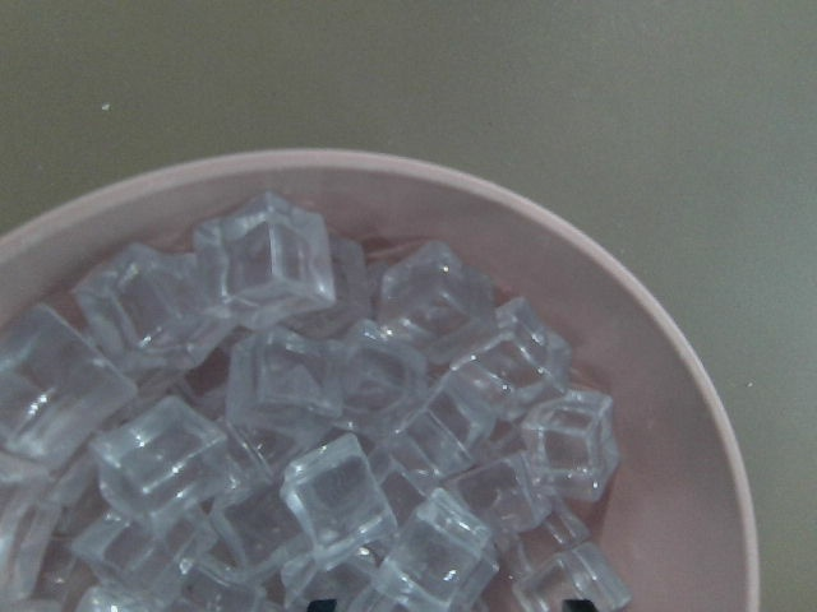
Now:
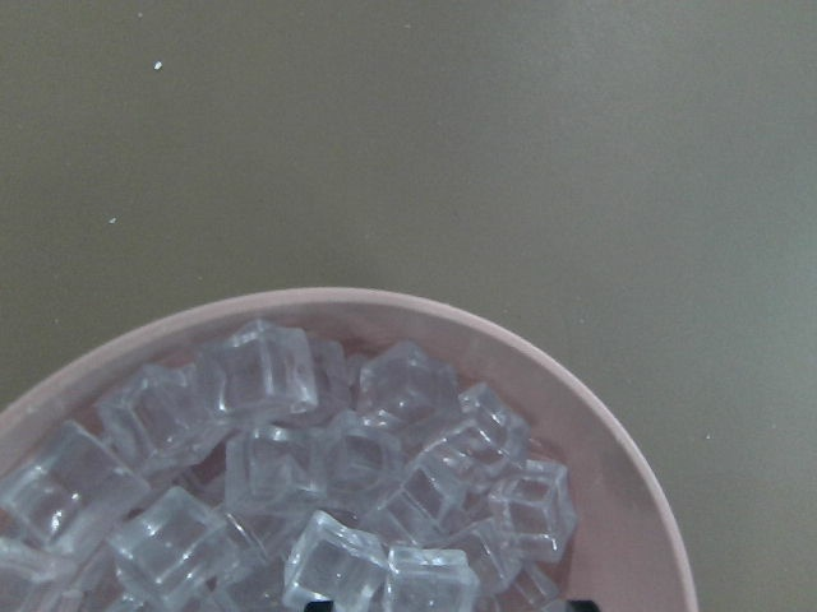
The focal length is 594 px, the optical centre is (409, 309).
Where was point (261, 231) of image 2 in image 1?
[273, 129]
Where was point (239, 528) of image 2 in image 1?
[241, 444]
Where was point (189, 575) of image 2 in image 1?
[180, 494]
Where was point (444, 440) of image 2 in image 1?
[475, 358]
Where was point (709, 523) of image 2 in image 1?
[745, 478]
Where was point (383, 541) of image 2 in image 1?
[401, 469]
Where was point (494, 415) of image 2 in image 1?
[533, 333]
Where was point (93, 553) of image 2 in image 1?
[71, 461]
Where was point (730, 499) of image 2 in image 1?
[770, 454]
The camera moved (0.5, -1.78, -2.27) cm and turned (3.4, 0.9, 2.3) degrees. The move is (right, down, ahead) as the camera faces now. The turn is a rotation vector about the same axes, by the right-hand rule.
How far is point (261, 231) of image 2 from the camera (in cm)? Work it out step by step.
In image 1: (273, 129)
Lens distortion: small
Without the rotation = (273, 129) rotated by (-3.4, -0.9, -2.3) degrees = (259, 172)
Shift in y = 172 - 231 = -59 px
Pixels from centre = 172 - 309 = -137 px
Depth = (focal length * move down - pixels from centre * move ahead) / shift = (594 * (-1.78) - (-137) * (-2.27)) / (-59) = (-1057.32 - 310.99) / (-59) = -1368.31 / (-59) = 23.2 cm
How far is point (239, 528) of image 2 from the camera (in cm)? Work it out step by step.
In image 1: (241, 444)
Lens distortion: small
Without the rotation = (241, 444) rotated by (-3.4, -0.9, -2.3) degrees = (235, 489)
Shift in y = 489 - 528 = -39 px
Pixels from centre = 489 - 309 = 180 px
Depth = (focal length * move down - pixels from centre * move ahead) / shift = (594 * (-1.78) - 180 * (-2.27)) / (-39) = (-1057.32 - (-408.6)) / (-39) = -648.72 / (-39) = 16.6 cm
